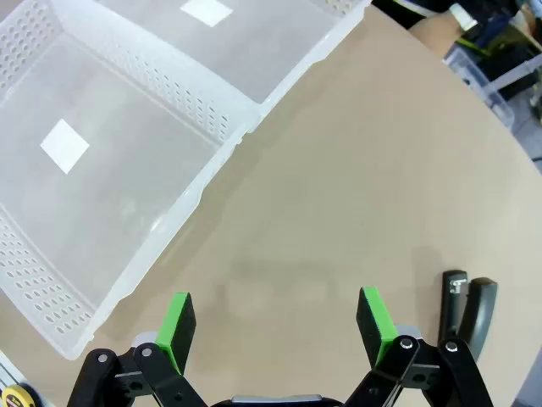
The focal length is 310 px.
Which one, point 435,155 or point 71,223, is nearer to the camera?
point 71,223

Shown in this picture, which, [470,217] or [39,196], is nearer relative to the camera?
[39,196]

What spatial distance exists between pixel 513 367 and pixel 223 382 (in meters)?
0.387

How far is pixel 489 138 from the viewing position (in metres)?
0.322

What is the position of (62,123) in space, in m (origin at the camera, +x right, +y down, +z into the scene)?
(-0.206, -0.085, 0.245)

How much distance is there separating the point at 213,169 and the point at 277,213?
0.092 meters

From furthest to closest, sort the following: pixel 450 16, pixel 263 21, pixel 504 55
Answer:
pixel 504 55
pixel 450 16
pixel 263 21

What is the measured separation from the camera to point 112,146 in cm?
25.1

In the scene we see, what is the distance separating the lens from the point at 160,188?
252 millimetres

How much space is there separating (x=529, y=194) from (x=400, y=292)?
265 mm

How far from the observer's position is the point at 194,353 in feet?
0.792

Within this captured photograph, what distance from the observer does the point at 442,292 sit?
0.921 ft

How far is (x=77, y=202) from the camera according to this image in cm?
24.0

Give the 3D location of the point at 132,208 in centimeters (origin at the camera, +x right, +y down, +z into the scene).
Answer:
(-12.0, -0.1, 24.7)

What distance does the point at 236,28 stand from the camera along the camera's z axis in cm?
28.7

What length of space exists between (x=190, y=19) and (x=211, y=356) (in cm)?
33.7

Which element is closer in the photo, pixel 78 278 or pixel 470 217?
pixel 78 278

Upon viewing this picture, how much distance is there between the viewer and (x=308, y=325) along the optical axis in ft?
0.850

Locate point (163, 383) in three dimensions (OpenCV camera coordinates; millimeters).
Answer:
(-35, 56, 85)

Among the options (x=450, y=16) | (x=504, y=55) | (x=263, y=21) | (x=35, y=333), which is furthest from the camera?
(x=504, y=55)

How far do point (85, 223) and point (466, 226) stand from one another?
0.389 m

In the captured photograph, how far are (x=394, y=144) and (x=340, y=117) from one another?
0.207ft

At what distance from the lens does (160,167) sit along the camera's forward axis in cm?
25.5
